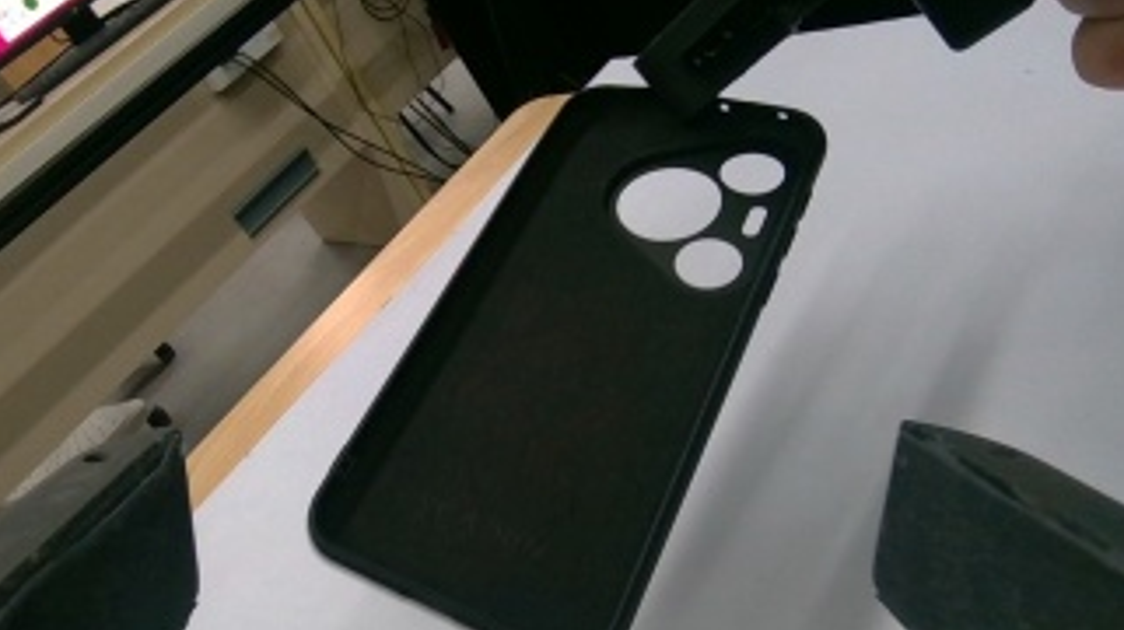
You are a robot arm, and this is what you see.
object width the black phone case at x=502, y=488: 0.078 m
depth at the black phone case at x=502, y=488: 0.179 m
